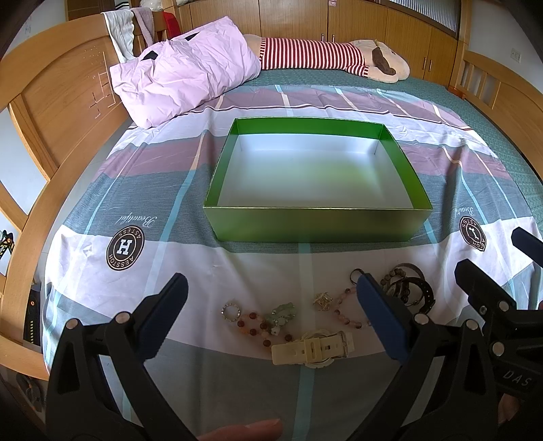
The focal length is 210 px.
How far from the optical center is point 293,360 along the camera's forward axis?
5.92 inches

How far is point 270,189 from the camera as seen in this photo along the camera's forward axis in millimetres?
324

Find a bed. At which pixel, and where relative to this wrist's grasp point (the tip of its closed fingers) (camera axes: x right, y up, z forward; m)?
(102, 217), offset (-0.327, 0.030, 0.177)

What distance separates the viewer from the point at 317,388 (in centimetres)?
15.7

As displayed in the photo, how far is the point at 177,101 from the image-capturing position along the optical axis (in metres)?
0.50

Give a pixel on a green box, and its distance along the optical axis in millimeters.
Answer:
(316,231), 242 millimeters

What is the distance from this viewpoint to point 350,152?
373 millimetres

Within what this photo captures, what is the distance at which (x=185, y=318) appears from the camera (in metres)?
0.21

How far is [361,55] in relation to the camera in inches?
28.76

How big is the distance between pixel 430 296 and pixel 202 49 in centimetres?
87.6

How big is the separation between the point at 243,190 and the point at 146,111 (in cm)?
42.9

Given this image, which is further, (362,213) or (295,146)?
(295,146)

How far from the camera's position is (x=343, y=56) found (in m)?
0.75

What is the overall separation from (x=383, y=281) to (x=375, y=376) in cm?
12.0

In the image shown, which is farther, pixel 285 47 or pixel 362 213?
pixel 285 47

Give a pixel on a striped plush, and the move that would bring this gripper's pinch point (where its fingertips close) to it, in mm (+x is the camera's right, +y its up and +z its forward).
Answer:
[326, 58], offset (266, 790, 637)

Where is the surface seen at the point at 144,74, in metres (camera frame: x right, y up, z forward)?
(-0.394, 0.438, 0.449)

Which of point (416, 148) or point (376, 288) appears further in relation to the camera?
point (416, 148)

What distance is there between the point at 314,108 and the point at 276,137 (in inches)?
9.21

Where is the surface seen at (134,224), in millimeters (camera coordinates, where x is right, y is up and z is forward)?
(-230, -15, 297)

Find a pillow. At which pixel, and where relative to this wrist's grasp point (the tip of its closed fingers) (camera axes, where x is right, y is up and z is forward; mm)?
(190,75), offset (-243, 460, 363)
